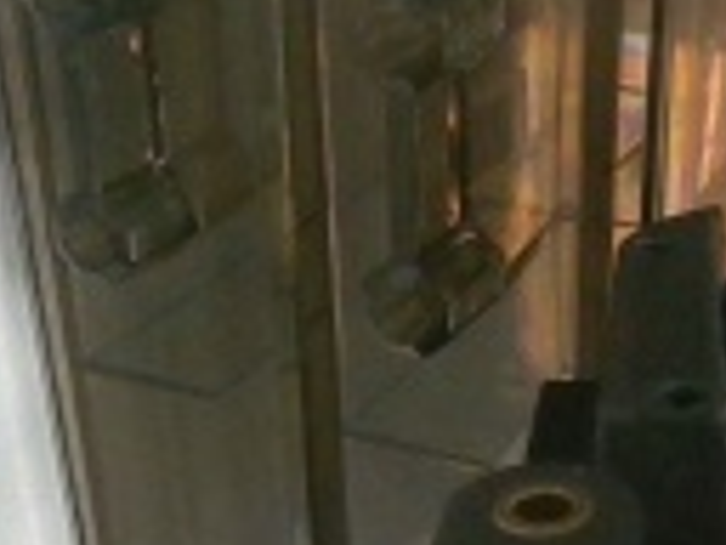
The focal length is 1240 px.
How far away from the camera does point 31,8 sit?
4.87 inches

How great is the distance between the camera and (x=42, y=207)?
146mm

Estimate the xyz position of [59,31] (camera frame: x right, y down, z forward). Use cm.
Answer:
(-2.8, -2.3, 12.8)

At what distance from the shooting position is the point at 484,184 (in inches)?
4.61

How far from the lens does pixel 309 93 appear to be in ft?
0.404

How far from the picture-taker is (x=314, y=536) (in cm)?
14.5

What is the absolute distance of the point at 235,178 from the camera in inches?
5.16

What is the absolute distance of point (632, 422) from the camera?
0.253ft

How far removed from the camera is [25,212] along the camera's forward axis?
0.148m

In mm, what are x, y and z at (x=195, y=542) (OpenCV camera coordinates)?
(-19, 32, 156)

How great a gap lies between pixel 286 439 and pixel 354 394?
0.59 inches

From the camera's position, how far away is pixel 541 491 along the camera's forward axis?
7.3 centimetres

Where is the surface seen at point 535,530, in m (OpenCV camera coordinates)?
(0.010, 0.014, 0.069)

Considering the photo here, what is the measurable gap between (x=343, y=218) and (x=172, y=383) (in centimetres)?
3.2
